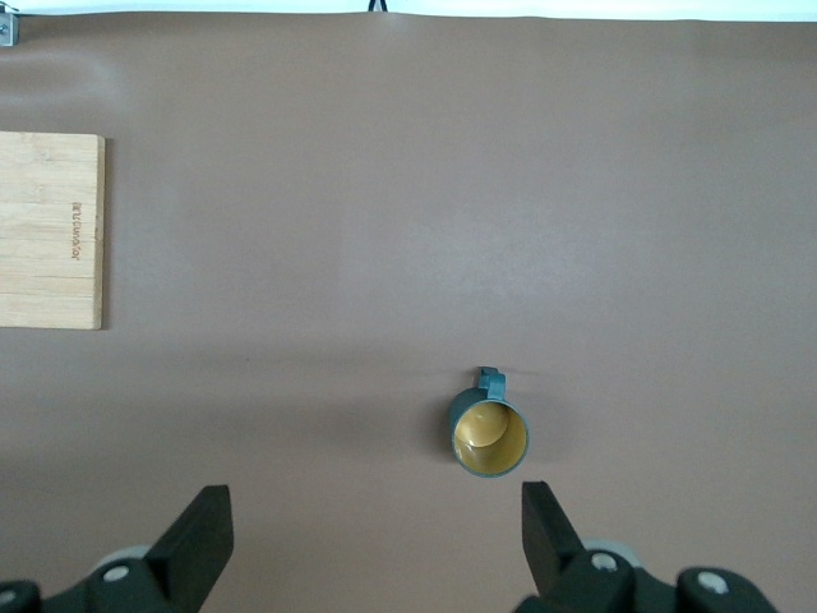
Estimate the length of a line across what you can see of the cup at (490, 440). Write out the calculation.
True span ≈ 10.5 cm
Edges: (467, 389), (506, 473)
Span in pixels = √((506 − 467)² + (473 − 389)²) = 93 px
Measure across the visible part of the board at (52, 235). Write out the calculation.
True span ≈ 23.2 cm
Edges: (52, 134), (52, 327)
Span in pixels = 327 − 134 = 193 px
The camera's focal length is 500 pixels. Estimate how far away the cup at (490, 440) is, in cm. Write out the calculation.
Distance from the camera = focal length × true span ÷ span in pixels = 500 × 10.5 ÷ 93 = 56.5 cm
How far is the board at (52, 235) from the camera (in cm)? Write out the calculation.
Distance from the camera = focal length × true span ÷ span in pixels = 500 × 23.2 ÷ 193 = 60.1 cm
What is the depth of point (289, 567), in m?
0.614
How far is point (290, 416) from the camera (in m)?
0.609
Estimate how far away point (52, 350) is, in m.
0.611
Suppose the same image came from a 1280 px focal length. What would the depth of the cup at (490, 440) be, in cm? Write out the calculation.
Distance from the camera = focal length × true span ÷ span in pixels = 1280 × 10.5 ÷ 93 = 144.5 cm
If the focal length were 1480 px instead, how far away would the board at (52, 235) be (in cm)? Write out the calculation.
Distance from the camera = focal length × true span ÷ span in pixels = 1480 × 23.2 ÷ 193 = 177.9 cm
